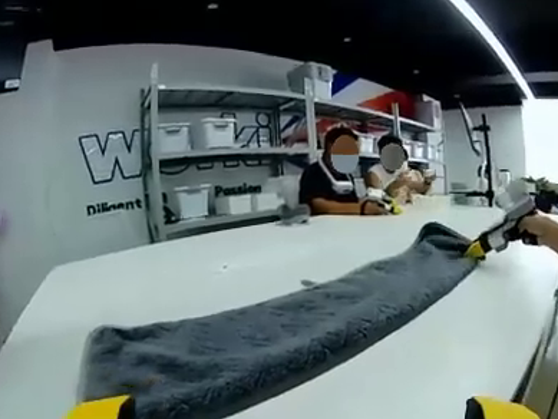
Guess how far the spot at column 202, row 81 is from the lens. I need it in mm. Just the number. 2911
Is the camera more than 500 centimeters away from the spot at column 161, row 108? nope
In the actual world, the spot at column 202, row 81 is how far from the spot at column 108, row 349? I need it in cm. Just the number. 310.9
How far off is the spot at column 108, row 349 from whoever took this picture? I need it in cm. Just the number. 25.8
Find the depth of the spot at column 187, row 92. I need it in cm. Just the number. 231.9
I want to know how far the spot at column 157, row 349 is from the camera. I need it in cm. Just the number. 26.8
